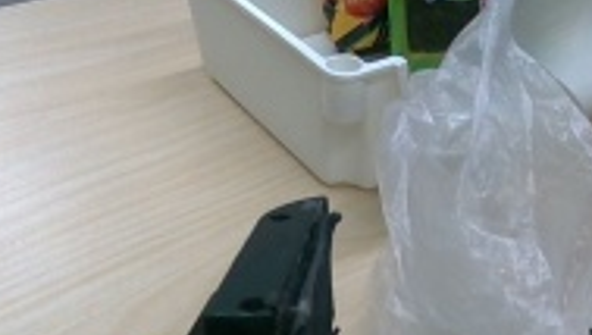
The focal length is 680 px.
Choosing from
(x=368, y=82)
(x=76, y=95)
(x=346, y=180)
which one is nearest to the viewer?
(x=368, y=82)

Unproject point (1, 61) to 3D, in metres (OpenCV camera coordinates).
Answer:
(-0.184, -0.067, 0.475)

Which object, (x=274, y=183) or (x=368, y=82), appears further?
(x=274, y=183)

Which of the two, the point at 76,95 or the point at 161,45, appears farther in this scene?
the point at 161,45

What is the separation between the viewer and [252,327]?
0.238 ft

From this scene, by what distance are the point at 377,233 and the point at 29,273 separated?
0.507ft

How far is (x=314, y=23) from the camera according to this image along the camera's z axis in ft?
1.587

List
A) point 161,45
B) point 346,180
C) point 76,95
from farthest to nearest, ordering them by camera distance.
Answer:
point 161,45, point 76,95, point 346,180

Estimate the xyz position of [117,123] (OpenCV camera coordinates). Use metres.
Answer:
(-0.098, -0.024, 0.410)

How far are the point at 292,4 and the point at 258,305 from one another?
1.360 feet

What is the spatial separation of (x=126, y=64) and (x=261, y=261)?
1.322 feet

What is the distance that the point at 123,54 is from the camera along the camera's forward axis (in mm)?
477

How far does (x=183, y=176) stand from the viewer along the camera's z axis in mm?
368

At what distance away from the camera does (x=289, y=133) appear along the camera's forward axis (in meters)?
0.362

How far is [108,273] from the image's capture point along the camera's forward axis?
0.314 meters

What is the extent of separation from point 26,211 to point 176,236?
7.6cm

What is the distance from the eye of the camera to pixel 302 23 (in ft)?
1.576

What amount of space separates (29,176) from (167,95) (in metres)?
0.096

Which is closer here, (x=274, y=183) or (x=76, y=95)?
(x=274, y=183)

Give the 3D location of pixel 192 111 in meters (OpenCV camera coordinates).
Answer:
(-0.058, -0.033, 0.418)

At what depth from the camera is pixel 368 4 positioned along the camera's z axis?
42.7 centimetres

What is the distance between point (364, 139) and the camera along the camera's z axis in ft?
1.053
